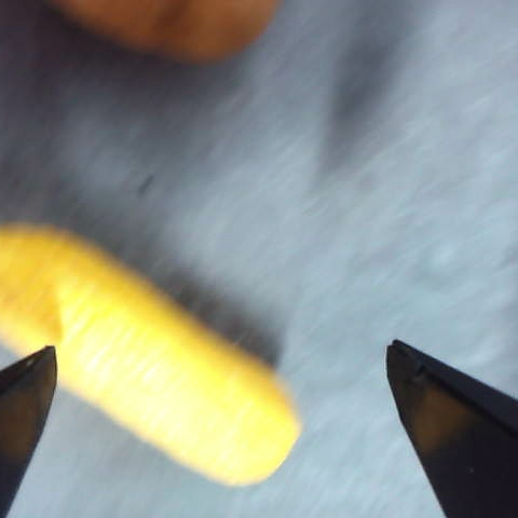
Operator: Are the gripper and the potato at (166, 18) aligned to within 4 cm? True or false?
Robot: False
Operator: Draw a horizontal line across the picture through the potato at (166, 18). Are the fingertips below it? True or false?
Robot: True.
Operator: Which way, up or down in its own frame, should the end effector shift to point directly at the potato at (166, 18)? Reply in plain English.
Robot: To aim directly at the potato at (166, 18), the end effector must shift, in its own frame, up.
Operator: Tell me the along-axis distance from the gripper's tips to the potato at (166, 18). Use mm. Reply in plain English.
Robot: The forward distance from the fingertips along the gripper's pointing direction to the potato at (166, 18) is 24 mm.
